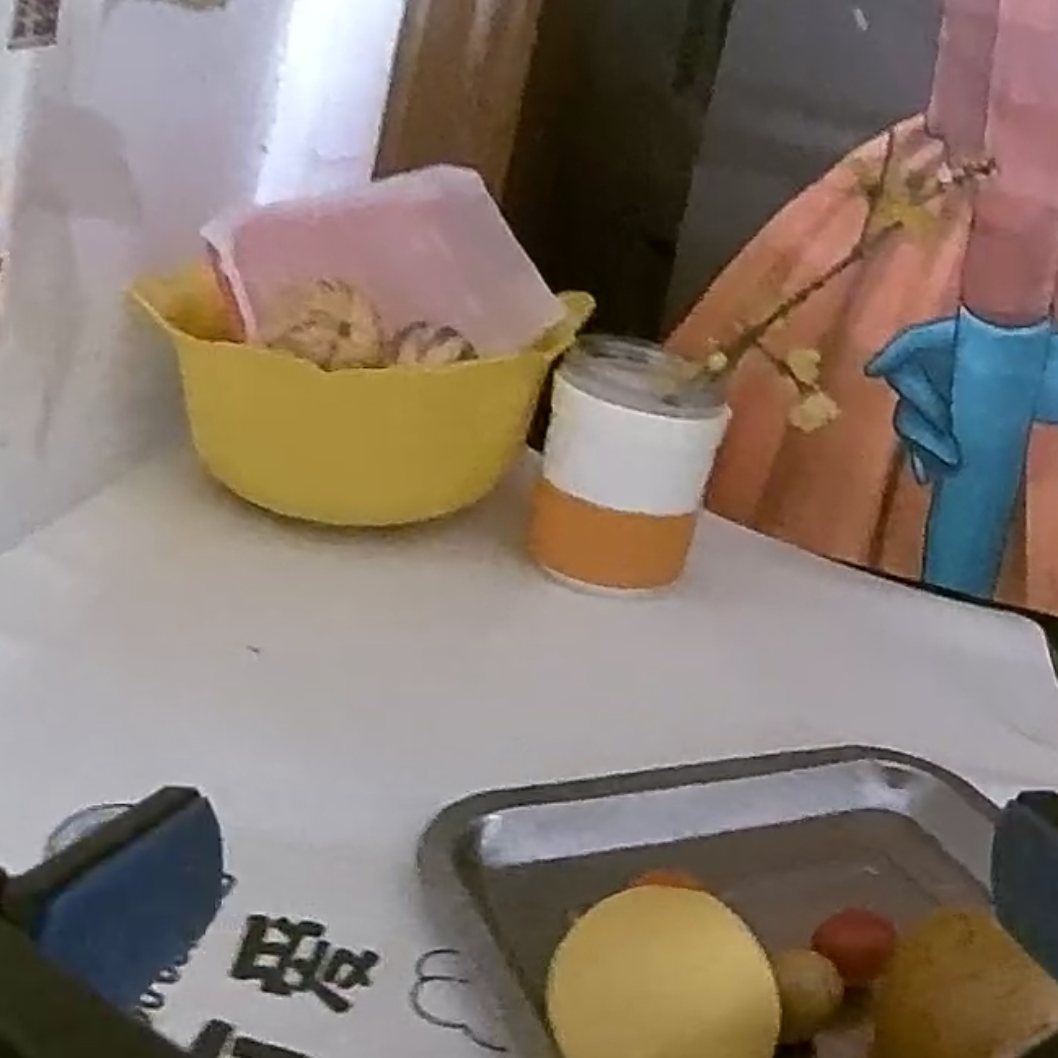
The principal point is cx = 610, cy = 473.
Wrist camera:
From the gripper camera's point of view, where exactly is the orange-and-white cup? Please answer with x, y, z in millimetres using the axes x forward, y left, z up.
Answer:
532, -14, 37
